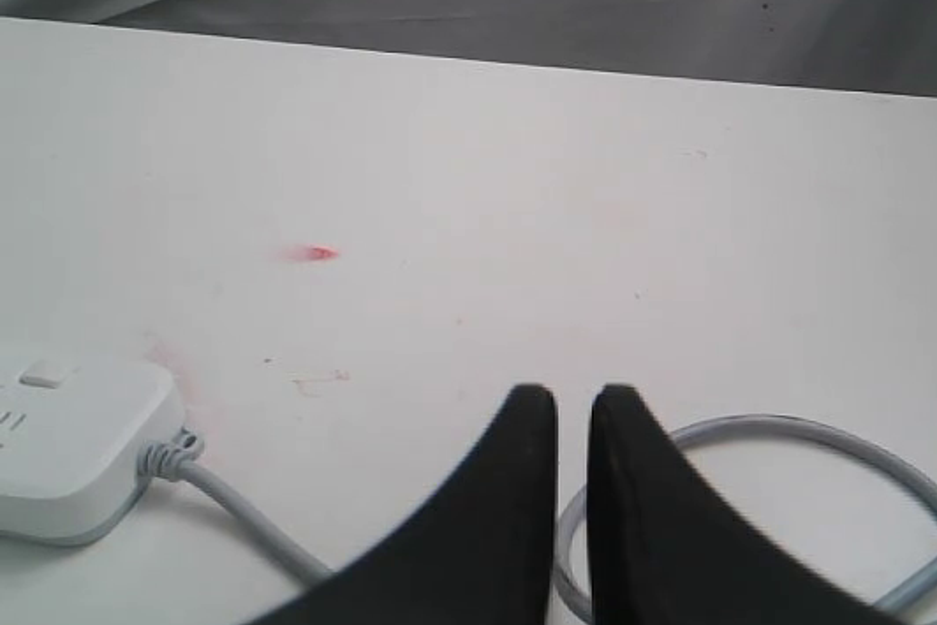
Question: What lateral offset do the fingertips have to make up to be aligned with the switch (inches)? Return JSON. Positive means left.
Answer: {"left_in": 7.8}

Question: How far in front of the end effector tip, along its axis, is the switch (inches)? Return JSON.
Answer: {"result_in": 8.0}

